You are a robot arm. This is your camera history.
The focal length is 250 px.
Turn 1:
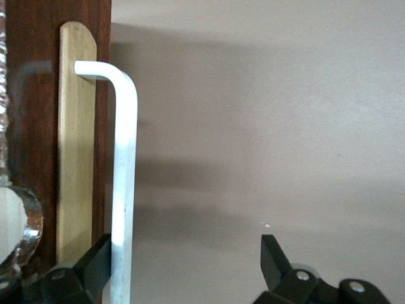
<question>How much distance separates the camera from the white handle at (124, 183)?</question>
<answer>12.8 cm.</answer>
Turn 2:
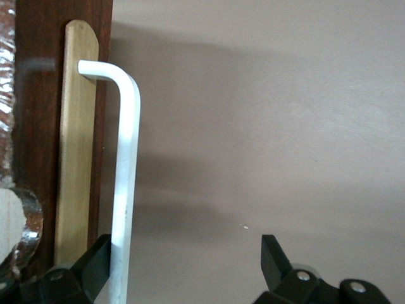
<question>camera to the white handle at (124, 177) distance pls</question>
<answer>13.0 cm.</answer>
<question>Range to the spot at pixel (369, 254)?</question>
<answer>26.3 cm.</answer>
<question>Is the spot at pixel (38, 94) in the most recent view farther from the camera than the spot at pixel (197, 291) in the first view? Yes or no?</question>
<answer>No.</answer>
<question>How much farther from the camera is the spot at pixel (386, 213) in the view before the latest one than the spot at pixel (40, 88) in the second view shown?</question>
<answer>12.7 cm.</answer>
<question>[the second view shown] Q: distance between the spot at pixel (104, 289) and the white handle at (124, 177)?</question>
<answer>23.1 cm.</answer>
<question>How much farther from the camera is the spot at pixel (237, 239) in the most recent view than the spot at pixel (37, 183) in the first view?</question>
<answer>15.6 cm.</answer>
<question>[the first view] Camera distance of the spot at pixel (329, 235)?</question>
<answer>25.8 cm.</answer>
